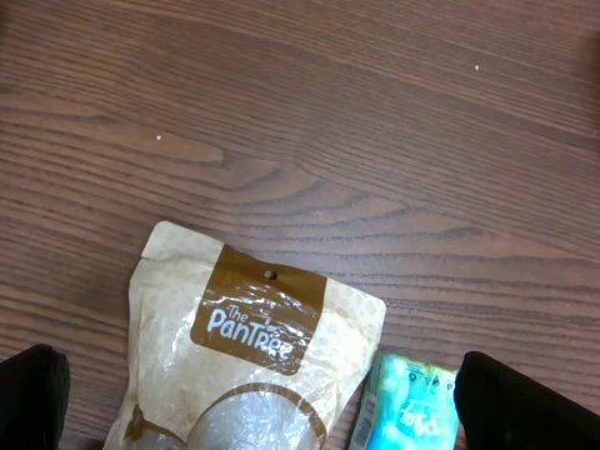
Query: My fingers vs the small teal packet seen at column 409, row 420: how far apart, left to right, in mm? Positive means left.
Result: -86
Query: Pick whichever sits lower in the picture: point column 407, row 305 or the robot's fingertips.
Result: The robot's fingertips.
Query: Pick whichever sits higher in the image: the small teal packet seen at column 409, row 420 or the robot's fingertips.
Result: The robot's fingertips.
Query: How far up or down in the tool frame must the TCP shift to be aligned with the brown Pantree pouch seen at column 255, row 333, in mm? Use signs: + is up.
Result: -83
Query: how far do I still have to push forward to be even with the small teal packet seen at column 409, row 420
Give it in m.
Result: 0.087
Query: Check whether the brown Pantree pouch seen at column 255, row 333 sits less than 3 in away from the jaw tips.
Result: Nope.
